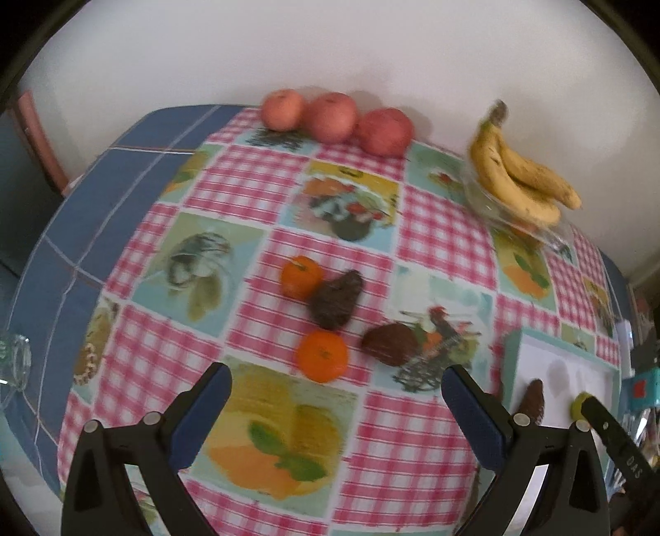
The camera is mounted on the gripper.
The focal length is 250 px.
Set the gripper width for the dark wrinkled fruit near (333, 302): how wide is it? Tell me briefly.
The dark wrinkled fruit near (333, 302): about 3.2 cm.

